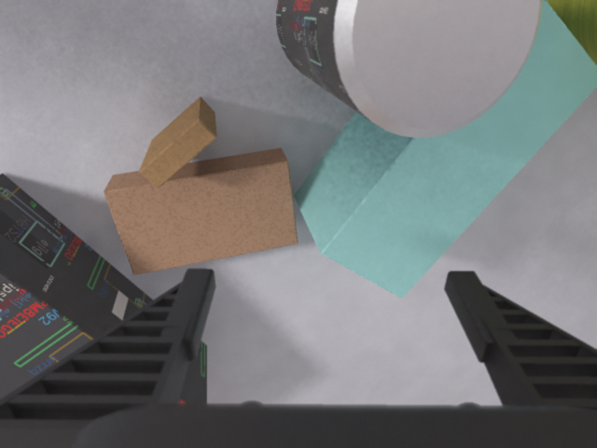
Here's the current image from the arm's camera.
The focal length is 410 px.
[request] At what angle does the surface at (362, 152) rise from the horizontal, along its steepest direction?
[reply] 90 degrees
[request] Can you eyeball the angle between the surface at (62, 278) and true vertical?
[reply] 0 degrees
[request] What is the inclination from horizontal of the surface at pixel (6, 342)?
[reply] 0 degrees
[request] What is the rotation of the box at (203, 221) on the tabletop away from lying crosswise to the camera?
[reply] 6 degrees
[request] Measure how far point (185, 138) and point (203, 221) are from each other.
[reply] 6 cm
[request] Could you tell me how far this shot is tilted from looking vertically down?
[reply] 30 degrees
